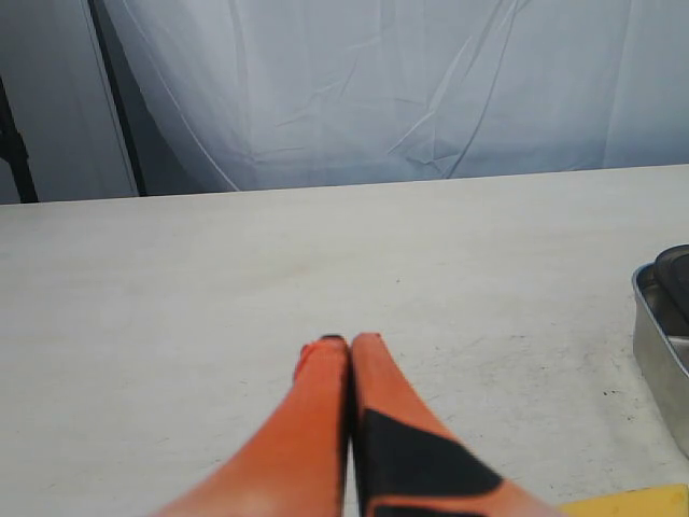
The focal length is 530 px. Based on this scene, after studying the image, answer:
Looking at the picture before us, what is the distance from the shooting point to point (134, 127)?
0.786 meters

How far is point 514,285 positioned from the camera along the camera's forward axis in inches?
19.14

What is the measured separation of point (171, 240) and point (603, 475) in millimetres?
462

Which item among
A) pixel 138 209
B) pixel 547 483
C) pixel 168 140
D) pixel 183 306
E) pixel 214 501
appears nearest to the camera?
pixel 214 501

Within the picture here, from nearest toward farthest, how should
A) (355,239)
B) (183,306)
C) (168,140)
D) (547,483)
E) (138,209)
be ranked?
(547,483)
(183,306)
(355,239)
(138,209)
(168,140)

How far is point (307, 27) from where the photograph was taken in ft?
2.188

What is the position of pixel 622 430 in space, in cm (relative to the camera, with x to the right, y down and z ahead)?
(17.9, 12.5, 34.2)

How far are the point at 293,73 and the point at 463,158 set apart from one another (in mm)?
268

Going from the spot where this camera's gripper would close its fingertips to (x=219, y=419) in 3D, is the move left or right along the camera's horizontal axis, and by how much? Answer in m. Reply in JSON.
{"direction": "left", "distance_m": 0.086}

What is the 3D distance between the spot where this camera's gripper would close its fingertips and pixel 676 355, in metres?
0.265

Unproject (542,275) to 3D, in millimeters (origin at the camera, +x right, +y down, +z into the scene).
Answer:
(186, 38, 498)

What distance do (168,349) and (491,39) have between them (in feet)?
1.772

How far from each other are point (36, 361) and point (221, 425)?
7.04 inches

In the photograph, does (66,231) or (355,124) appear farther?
(355,124)

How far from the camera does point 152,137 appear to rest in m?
0.791

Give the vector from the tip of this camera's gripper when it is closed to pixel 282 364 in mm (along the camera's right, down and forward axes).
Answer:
(-48, 68, 289)

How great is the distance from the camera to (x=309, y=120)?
72.4 centimetres

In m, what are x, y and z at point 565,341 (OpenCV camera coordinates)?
(0.174, 0.084, 0.416)

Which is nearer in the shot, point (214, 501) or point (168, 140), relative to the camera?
point (214, 501)

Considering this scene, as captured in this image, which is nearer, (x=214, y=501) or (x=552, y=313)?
(x=214, y=501)

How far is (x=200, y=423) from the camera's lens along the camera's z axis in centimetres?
36.3

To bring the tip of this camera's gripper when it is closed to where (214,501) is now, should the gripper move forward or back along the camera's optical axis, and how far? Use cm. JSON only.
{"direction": "back", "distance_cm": 5.9}

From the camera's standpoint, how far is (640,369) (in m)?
0.387

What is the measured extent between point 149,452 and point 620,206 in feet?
1.792

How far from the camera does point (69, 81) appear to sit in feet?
2.450

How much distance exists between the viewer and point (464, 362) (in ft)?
1.318

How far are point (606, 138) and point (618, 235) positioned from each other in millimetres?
255
